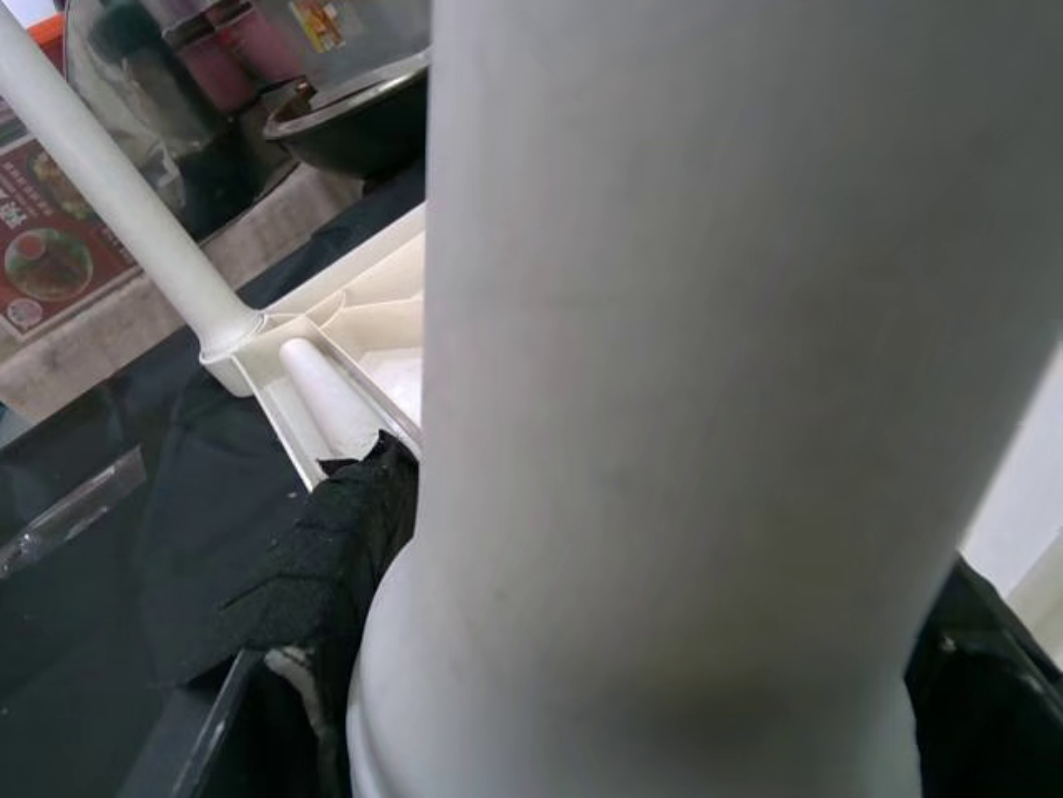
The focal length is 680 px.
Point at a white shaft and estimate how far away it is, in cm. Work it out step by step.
Pixel: (35, 90)
Edges: (88, 200), (132, 164)
Apparent size = sqrt((132 - 88)^2 + (200 - 164)^2) = 57 px
Actual size ≈ 3.2 cm
Depth = focal length * actual size / apparent size = 680 * 3.2 / 57 = 38.2 cm
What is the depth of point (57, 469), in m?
0.49
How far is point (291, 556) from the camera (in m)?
0.07
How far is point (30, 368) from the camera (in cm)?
81.8
